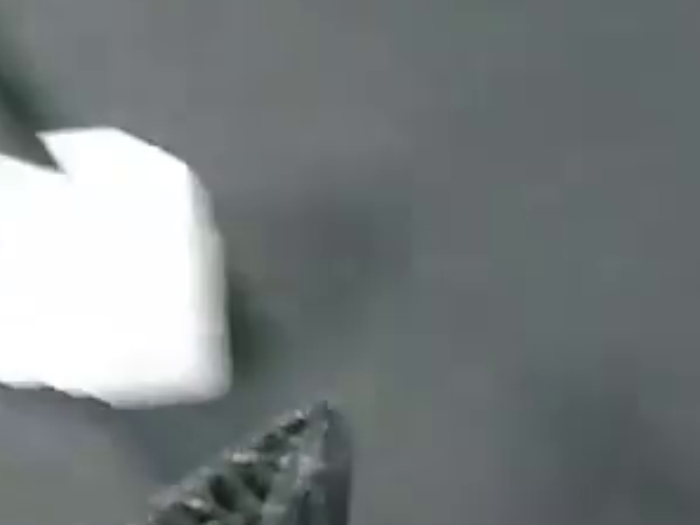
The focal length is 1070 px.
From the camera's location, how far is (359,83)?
0.657ft

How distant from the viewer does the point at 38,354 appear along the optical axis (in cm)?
17.4

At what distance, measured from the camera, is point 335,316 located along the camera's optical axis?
0.620 ft

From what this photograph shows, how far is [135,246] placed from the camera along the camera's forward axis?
0.168m

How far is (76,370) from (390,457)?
53mm

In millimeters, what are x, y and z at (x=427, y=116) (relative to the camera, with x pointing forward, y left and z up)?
(199, -14, 27)

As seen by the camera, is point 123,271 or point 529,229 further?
point 529,229

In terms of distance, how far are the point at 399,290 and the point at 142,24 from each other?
6.9 centimetres

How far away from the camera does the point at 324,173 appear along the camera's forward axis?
19.6 cm

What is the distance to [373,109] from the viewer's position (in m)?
0.199

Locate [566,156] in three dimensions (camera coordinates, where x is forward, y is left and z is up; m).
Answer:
(0.198, -0.040, 0.020)

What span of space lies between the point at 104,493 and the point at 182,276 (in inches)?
1.60

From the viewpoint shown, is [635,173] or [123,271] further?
[635,173]

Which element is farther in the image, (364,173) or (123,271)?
(364,173)

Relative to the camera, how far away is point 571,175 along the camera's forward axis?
197 millimetres

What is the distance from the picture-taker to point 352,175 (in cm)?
19.6

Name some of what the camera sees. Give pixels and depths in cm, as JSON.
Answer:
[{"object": "white socket block", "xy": [76, 283], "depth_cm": 16.8}]
